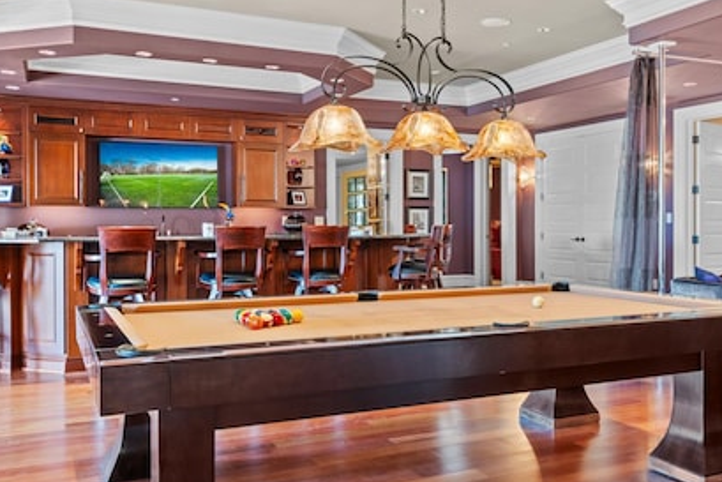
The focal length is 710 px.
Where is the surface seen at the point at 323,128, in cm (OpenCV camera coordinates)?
(-16, -49, 309)

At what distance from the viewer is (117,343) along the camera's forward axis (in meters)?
2.20

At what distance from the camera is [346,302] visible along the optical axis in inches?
127

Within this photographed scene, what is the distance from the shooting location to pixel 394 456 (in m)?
3.40

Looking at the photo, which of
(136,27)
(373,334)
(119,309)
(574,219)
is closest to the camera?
(373,334)

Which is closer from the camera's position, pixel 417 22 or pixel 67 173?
pixel 417 22

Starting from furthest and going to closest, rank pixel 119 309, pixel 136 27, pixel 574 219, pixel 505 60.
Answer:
pixel 574 219 > pixel 505 60 > pixel 136 27 > pixel 119 309

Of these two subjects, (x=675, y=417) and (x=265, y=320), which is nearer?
(x=265, y=320)

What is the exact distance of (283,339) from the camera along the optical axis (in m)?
2.22

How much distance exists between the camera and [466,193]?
1196 cm

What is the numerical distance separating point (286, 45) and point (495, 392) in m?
4.59

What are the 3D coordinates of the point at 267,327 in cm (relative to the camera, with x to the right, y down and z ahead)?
(-32, 30, 253)

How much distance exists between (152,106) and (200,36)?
113 inches

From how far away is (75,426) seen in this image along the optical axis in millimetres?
4000

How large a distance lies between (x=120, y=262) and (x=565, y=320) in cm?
405

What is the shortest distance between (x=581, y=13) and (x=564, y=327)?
4.22m

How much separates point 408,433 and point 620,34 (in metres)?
4.53

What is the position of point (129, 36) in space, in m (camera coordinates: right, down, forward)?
(-1.87, -1.67, 5.93)

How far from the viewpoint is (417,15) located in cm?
591

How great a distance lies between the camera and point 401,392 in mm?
2397

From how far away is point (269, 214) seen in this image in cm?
937

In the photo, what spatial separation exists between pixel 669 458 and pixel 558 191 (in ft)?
23.7

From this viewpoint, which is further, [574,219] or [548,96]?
[574,219]
